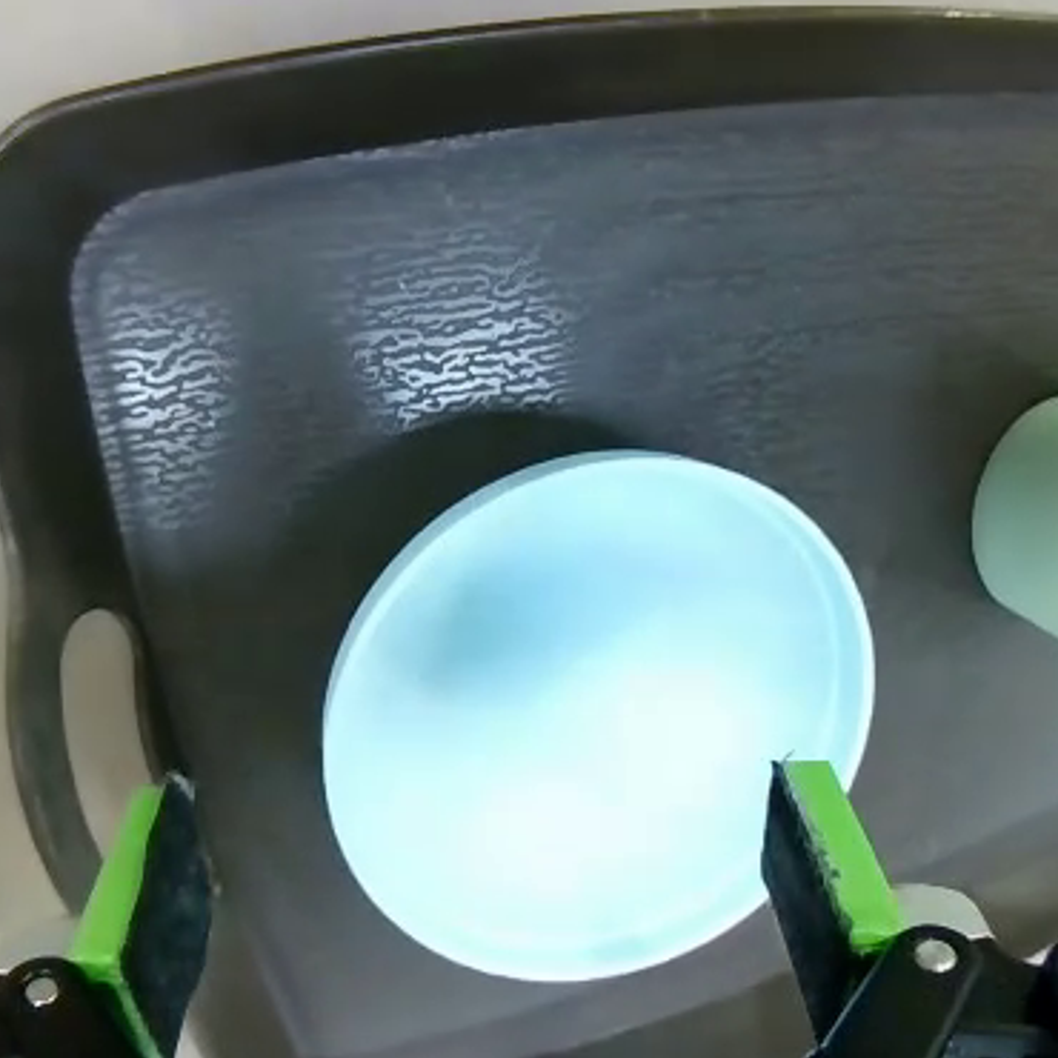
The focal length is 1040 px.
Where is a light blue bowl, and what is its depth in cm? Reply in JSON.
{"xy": [573, 679], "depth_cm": 19.2}
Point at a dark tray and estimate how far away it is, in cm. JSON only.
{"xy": [287, 298], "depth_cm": 21.2}
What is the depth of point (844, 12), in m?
0.209
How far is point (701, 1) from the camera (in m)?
0.229
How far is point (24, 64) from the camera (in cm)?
18.6
